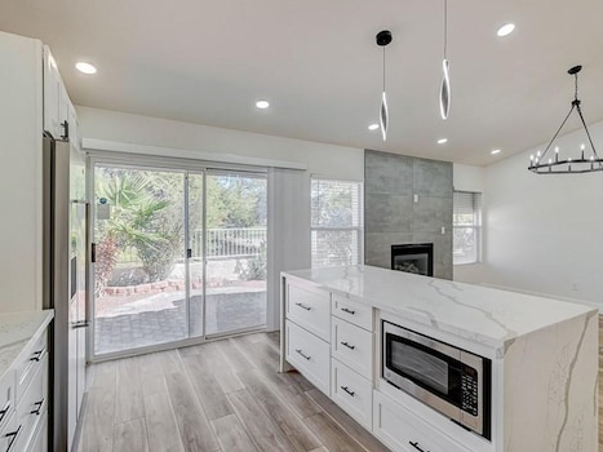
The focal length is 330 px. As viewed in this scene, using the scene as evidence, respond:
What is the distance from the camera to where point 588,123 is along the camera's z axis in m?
4.72

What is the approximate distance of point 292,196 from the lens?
4397 mm

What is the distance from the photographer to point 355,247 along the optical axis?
16.7 feet

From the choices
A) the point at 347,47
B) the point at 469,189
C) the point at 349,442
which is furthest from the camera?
the point at 469,189

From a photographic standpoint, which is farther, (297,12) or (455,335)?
(297,12)

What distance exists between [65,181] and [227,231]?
2292mm

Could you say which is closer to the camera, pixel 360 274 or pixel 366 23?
pixel 366 23

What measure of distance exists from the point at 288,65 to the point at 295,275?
6.08 ft

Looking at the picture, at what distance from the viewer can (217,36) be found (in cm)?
248

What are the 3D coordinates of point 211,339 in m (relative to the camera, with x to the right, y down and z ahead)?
(-1.05, 1.35, 4.02)

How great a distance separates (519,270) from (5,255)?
7026mm

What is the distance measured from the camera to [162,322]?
152 inches

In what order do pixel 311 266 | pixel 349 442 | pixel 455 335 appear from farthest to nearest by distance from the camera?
pixel 311 266
pixel 349 442
pixel 455 335

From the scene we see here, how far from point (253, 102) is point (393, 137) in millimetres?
2263

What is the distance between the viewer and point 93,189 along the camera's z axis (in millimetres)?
3447

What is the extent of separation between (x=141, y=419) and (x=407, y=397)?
1.94 meters

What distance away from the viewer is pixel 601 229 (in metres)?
4.66

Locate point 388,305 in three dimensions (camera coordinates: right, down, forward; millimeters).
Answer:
(497, 447, 1803)

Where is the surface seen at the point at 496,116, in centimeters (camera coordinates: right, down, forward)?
(266, -148, 420)

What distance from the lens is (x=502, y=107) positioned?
155 inches

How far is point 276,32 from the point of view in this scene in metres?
2.46

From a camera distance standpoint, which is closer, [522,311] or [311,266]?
[522,311]

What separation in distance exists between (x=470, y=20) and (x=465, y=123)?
7.05 feet
